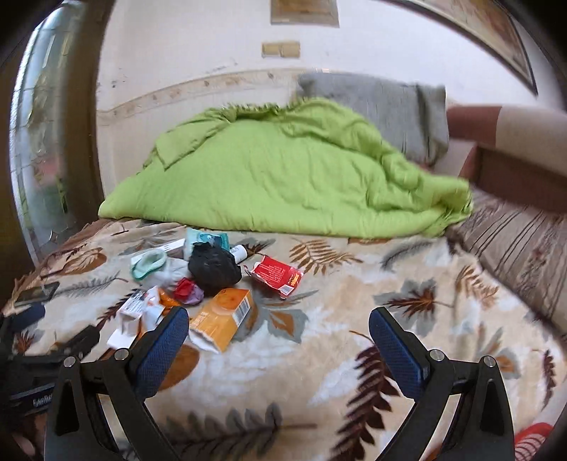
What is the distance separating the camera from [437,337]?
0.23 meters

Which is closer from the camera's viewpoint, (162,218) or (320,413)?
(320,413)

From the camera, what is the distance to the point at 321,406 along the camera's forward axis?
167 millimetres

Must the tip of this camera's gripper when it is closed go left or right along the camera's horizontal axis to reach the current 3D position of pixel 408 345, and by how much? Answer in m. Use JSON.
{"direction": "right", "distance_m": 0.050}

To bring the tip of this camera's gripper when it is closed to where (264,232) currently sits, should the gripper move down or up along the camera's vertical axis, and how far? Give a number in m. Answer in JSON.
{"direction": "up", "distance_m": 0.067}

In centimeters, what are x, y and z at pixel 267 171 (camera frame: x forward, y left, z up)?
(61.5, 3.7, 21.5)

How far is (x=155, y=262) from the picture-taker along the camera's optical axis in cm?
27.1

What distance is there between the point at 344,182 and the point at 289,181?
6.51 inches

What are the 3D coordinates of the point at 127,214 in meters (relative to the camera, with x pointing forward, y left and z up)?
(0.581, 0.502, 0.102)

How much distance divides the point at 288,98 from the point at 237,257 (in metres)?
0.77

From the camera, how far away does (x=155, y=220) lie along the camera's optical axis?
1.912 feet

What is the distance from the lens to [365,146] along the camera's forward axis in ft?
2.08

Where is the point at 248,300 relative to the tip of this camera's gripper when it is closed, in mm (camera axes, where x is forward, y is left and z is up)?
(175, 46, -43)

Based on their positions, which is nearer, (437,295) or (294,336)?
(294,336)

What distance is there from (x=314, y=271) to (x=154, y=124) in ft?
3.47

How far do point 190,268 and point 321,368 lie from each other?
21.7cm

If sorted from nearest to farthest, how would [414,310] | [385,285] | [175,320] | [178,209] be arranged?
[175,320], [414,310], [385,285], [178,209]

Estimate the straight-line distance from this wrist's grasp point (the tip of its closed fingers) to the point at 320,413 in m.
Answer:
0.13

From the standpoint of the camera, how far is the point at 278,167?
0.62 meters

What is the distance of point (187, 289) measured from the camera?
0.28 metres

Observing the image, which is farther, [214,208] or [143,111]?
[143,111]

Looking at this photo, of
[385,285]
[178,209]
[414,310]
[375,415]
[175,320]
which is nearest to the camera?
[175,320]

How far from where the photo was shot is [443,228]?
0.51 metres

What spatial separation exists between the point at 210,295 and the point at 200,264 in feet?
0.21

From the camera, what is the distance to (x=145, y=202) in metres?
0.57

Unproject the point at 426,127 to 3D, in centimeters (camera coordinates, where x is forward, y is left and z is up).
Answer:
(65.4, -60.7, 48.6)

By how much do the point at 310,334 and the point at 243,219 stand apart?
0.36 meters
